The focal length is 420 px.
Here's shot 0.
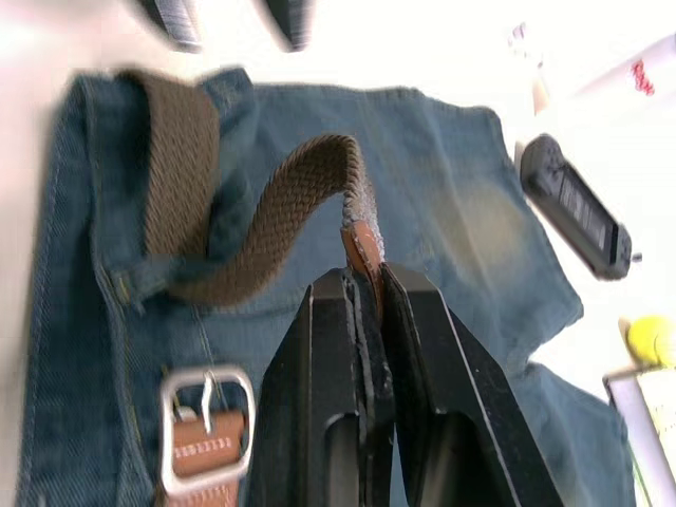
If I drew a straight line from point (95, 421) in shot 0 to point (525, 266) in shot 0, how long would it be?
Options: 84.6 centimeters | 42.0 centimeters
42.0 centimeters
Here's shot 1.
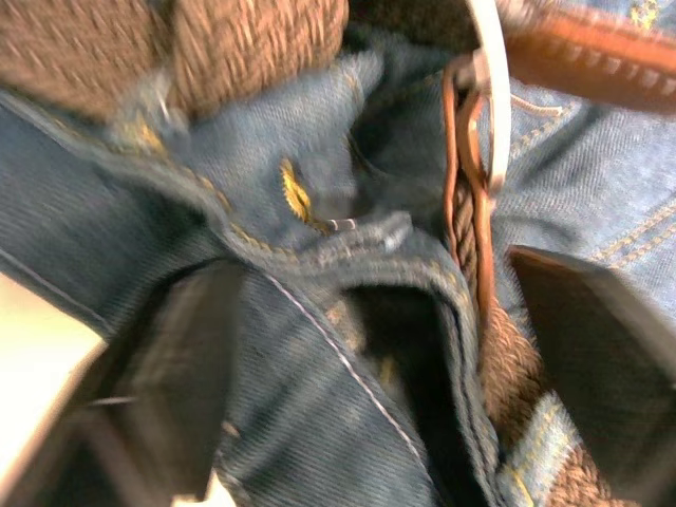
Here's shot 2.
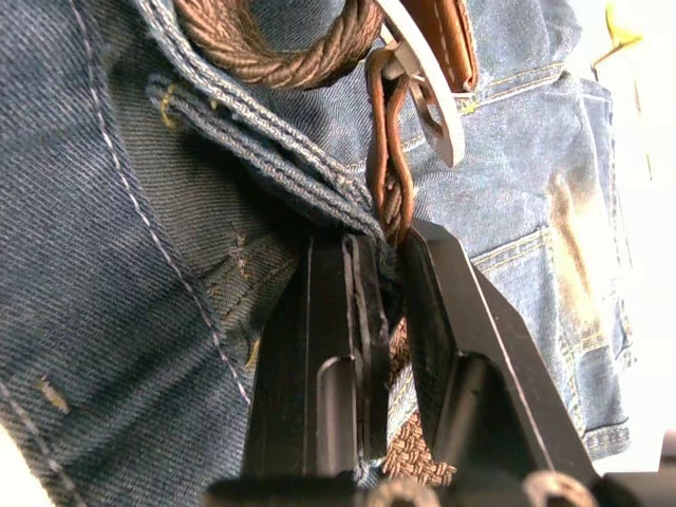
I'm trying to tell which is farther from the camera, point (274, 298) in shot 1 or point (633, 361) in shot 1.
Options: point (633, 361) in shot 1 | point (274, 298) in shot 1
point (274, 298) in shot 1
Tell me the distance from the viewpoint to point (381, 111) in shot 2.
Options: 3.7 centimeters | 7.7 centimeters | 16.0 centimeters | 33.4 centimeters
7.7 centimeters
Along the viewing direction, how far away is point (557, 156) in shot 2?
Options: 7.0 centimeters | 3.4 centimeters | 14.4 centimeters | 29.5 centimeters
29.5 centimeters
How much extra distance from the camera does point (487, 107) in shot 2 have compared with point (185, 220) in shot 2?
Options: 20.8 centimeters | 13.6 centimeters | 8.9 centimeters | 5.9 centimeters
13.6 centimeters
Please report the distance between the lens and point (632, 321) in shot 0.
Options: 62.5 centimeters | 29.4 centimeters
62.5 centimeters
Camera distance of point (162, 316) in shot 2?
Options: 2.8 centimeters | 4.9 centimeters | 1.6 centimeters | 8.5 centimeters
8.5 centimeters
